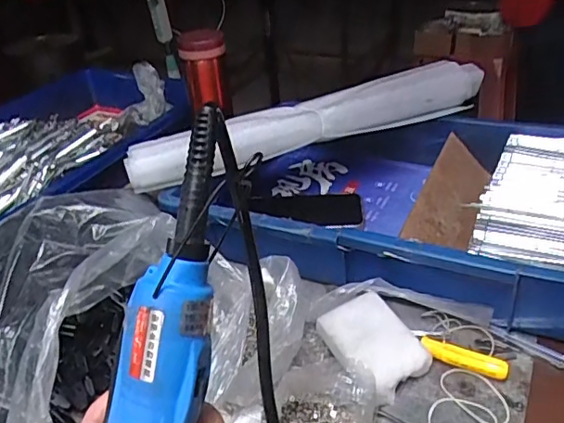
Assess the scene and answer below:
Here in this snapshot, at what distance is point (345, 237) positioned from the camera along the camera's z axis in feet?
1.54

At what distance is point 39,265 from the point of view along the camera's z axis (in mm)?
439

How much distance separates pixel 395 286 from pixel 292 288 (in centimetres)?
9.5

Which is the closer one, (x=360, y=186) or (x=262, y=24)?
(x=360, y=186)

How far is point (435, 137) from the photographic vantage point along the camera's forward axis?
62.9cm

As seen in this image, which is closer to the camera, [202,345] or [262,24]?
[202,345]

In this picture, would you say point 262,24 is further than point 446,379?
Yes

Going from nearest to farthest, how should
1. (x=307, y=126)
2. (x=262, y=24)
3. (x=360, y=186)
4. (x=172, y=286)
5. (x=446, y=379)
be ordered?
1. (x=172, y=286)
2. (x=446, y=379)
3. (x=307, y=126)
4. (x=360, y=186)
5. (x=262, y=24)

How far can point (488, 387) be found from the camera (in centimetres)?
41.2

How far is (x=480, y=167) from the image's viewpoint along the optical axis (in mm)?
626

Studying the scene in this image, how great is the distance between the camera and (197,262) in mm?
231

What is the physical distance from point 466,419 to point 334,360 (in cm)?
10.9

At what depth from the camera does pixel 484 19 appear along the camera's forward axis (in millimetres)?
1223

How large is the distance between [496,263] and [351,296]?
0.12m

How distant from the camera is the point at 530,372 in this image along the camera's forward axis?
42.3 centimetres

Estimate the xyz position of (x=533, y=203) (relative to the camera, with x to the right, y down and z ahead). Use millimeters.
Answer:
(228, -7, 487)

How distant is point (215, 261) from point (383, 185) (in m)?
0.30

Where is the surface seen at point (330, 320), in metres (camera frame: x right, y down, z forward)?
(0.040, 0.090, 0.447)

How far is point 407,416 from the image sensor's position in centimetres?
40.2

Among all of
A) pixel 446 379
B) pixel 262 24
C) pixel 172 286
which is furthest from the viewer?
pixel 262 24

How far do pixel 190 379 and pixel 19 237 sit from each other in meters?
0.28

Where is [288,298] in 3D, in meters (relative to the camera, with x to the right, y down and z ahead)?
(0.005, 0.070, 0.435)

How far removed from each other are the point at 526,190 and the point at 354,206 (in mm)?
185
